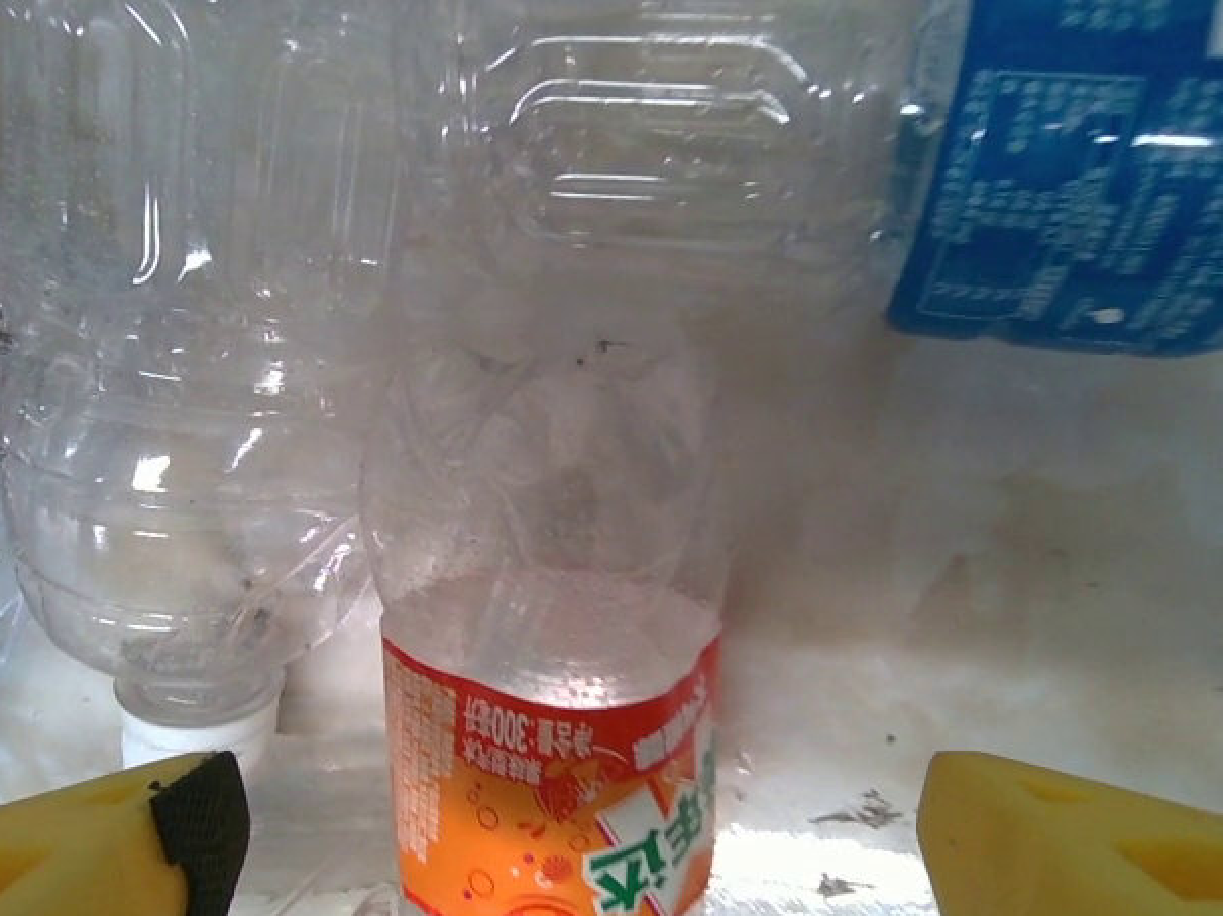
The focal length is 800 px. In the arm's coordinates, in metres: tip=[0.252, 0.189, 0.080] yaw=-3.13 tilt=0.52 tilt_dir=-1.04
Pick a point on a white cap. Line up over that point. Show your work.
White cap: pixel (148, 741)
Spot straight below the gripper: (608, 757)
Offset right in the image ≈ -0.099 m
Offset up in the image ≈ -0.014 m (measured in the arm's xy plane; from this camera angle, the point appears above the landing spot)
Image right, in the arm's axes = (cos(yaw), sin(yaw)) = (cos(-3.13), sin(-3.13)) = (-1.000, -0.012)
Image up, in the arm's axes = (-sin(yaw), cos(yaw)) = (0.012, -1.000)
Move = offset right × image right + offset up × image up = -0.099 × (-1.000, -0.012) + (-0.014) × (0.012, -1.000) = (0.099, 0.015) m
Target = tip + move = (0.252, 0.189) + (0.099, 0.015) = (0.351, 0.204) m
Length of the move = √(0.099² + 0.015²) = 0.100 m
Lined up to begin with (within 0.02 m)? 0.100 ≥ 0.02, so no
